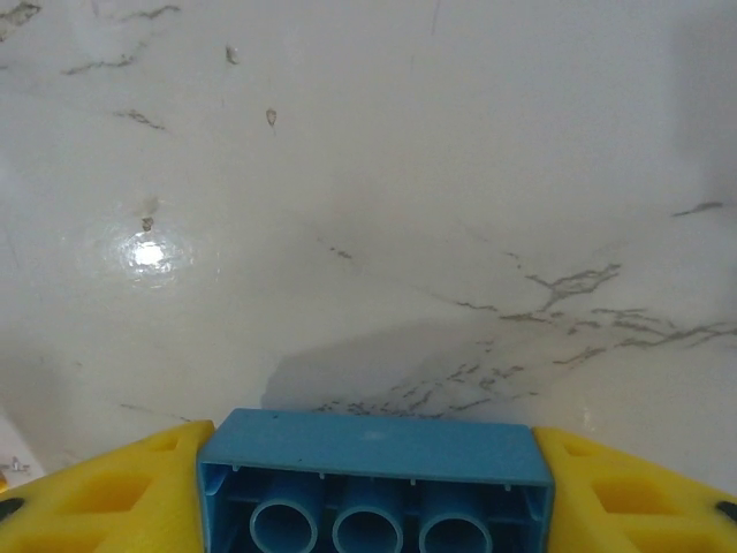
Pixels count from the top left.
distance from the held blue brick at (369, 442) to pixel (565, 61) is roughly 8 centimetres
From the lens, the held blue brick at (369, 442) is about 8 centimetres away.
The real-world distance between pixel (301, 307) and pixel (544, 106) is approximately 6 centimetres.
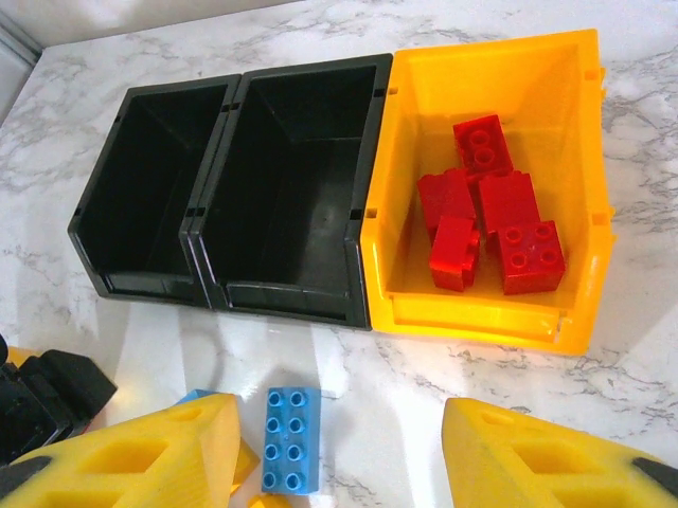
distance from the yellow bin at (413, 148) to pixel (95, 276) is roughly 27 centimetres
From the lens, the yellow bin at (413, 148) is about 30 centimetres away.
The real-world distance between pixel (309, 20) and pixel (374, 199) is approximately 31 centimetres.
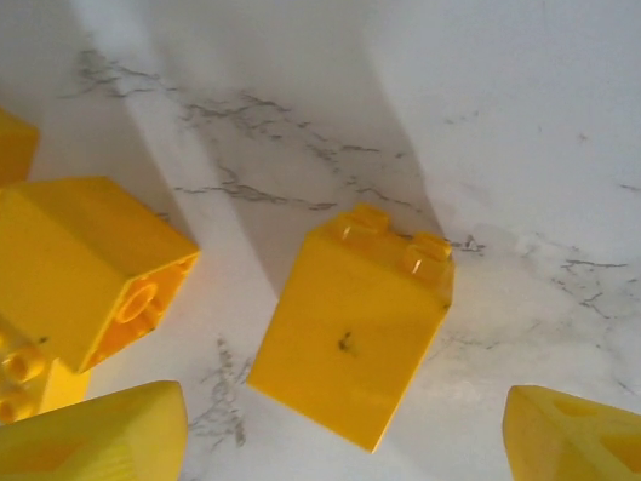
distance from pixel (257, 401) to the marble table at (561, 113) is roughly 11 centimetres
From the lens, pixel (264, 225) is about 13 centimetres away.
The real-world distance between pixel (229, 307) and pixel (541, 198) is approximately 9 centimetres.
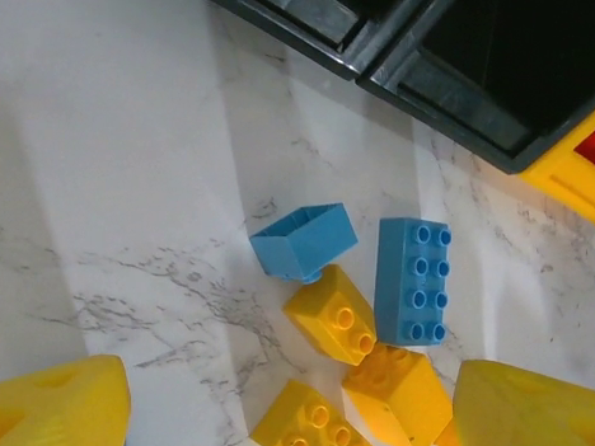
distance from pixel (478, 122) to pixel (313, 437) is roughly 17 centimetres
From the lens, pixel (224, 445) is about 21 centimetres away.
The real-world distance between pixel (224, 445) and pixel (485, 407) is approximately 16 centimetres.
